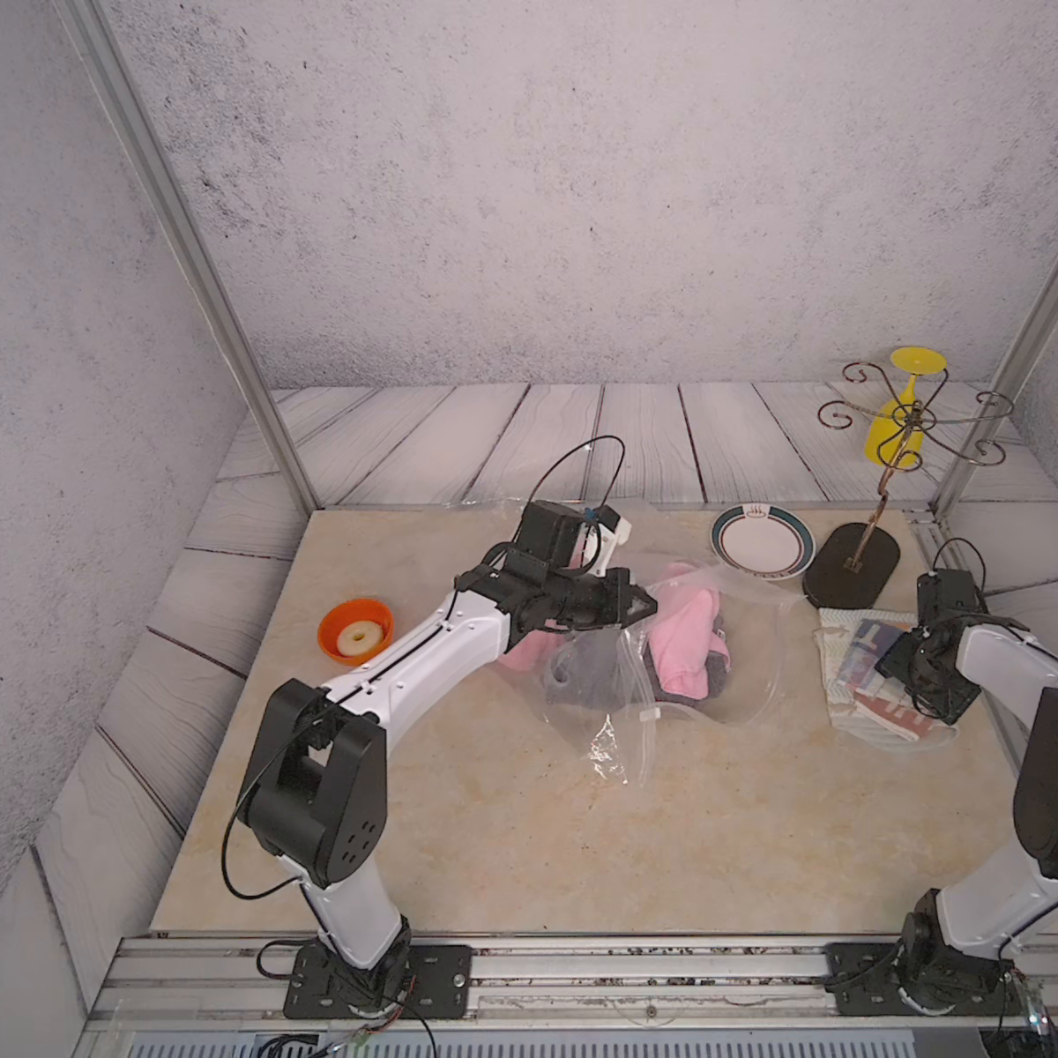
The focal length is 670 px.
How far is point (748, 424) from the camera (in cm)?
114.7
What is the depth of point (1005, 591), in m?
1.107
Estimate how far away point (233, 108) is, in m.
0.786
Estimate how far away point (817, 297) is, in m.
0.970
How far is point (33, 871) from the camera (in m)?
0.648
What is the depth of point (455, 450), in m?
1.179
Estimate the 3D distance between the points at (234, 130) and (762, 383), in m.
0.800
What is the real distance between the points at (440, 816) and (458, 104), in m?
0.883
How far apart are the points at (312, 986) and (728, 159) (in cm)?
109.4
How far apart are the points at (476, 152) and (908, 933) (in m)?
1.017
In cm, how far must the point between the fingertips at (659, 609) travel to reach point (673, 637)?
7.4
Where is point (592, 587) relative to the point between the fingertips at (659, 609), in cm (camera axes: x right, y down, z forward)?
-8.4, -3.1, -7.9
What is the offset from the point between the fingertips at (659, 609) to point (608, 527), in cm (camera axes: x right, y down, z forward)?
-6.5, -10.1, -4.1
